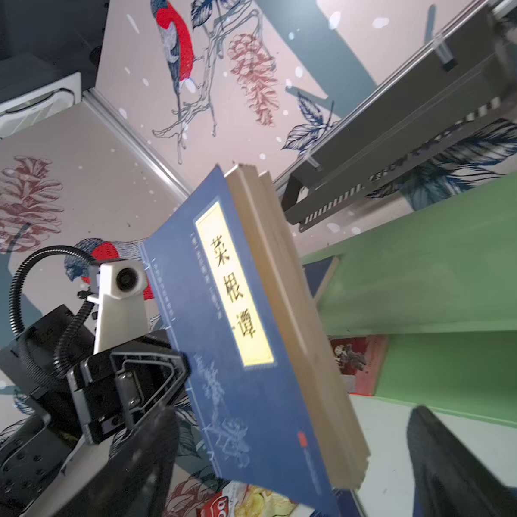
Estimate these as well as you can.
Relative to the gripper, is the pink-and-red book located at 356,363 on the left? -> No.
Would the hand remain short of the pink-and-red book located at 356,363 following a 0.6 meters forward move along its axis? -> No.
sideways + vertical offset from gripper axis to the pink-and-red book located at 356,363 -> Right: 0.108 meters and down: 0.296 meters.
